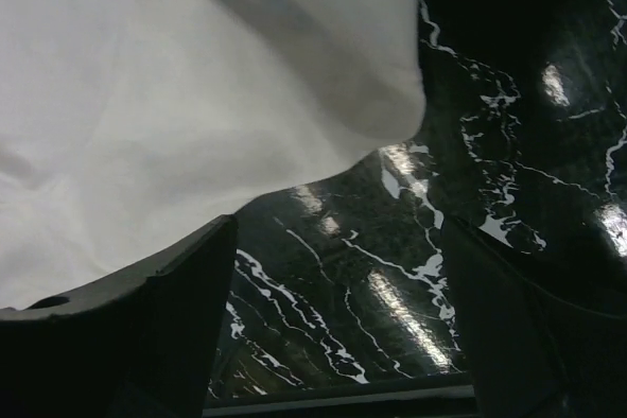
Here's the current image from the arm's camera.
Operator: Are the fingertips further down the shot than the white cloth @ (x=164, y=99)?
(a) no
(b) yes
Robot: (b) yes
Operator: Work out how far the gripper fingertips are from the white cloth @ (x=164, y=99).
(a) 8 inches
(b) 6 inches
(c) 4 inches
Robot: (c) 4 inches
